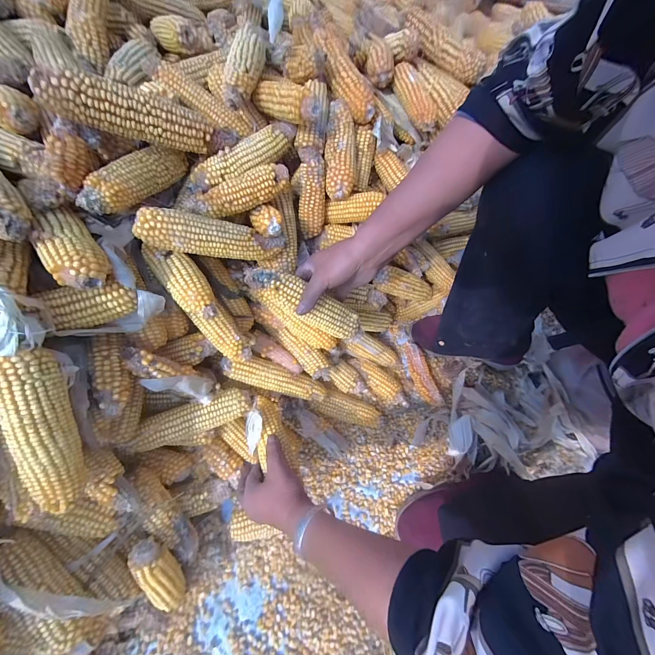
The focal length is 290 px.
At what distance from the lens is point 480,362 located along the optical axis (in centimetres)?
65.4

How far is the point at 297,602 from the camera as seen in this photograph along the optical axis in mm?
483

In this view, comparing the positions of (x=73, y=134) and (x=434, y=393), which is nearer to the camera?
(x=73, y=134)

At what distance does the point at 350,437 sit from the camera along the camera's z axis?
59.0 cm

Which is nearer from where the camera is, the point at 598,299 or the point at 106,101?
the point at 106,101

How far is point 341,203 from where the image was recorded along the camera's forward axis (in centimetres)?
49.2

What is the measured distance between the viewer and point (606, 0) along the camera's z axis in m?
0.185

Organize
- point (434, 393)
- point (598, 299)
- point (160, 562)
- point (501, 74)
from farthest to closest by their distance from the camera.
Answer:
1. point (434, 393)
2. point (160, 562)
3. point (598, 299)
4. point (501, 74)

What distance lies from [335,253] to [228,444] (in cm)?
38.2

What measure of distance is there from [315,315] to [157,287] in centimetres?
22.5

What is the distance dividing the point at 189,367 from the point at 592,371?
0.688m

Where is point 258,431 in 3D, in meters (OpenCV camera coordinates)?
(-0.103, 0.159, 0.446)

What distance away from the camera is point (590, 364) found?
1.736ft

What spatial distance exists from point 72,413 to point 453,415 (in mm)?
600

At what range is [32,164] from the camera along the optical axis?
318mm

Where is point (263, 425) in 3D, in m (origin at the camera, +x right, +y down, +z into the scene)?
(-0.095, 0.150, 0.448)

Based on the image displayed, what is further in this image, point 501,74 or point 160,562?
point 160,562

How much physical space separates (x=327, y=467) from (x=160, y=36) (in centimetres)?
78.6

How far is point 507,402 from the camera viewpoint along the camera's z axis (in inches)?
24.24

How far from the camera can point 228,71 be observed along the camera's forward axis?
408 millimetres

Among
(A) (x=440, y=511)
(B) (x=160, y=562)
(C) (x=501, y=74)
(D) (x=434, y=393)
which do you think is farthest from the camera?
(D) (x=434, y=393)

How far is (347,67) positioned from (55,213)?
462 mm

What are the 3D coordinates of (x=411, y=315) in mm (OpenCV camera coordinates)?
(200, -28, 695)
